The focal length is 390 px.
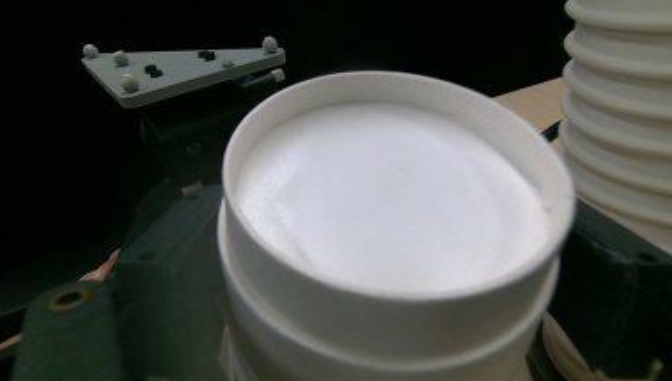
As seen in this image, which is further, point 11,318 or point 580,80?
point 11,318

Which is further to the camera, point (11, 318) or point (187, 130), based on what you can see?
point (11, 318)

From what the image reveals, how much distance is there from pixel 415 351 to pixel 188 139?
0.425 ft

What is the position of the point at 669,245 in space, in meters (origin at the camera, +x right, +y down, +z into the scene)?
(0.111, 0.018, 0.127)

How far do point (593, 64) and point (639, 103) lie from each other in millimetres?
20

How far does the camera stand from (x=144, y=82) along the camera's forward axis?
0.155 meters

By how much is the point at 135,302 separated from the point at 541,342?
226 mm

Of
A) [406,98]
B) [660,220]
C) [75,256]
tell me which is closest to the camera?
[406,98]

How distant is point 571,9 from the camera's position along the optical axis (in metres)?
0.132

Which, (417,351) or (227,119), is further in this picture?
(227,119)

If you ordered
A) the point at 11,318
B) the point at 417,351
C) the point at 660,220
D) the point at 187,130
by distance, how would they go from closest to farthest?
1. the point at 417,351
2. the point at 660,220
3. the point at 187,130
4. the point at 11,318

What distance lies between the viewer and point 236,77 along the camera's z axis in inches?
6.53

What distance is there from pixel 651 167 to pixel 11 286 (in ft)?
1.754

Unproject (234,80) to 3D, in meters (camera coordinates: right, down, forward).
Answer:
(-0.045, -0.049, 0.171)

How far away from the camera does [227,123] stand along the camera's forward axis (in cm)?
16.4

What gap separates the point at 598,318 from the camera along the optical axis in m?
0.073

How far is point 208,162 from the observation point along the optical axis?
0.167m

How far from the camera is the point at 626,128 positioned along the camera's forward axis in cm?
12.1

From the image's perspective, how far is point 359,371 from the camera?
0.062 m

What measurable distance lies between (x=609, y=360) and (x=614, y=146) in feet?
0.272

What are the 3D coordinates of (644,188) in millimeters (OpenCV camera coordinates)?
(100, -1, 123)

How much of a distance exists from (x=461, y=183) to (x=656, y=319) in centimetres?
4.1

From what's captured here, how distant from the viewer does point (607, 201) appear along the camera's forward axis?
5.39 inches
